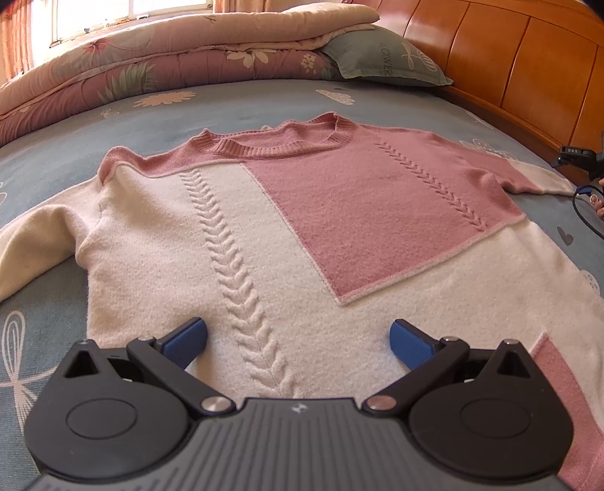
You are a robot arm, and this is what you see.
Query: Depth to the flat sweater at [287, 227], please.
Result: 212 mm
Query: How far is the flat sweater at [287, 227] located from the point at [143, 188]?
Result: 138 mm
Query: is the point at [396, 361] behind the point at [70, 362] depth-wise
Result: yes
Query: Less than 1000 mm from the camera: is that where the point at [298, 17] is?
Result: yes
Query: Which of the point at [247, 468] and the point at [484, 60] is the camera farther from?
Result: the point at [484, 60]
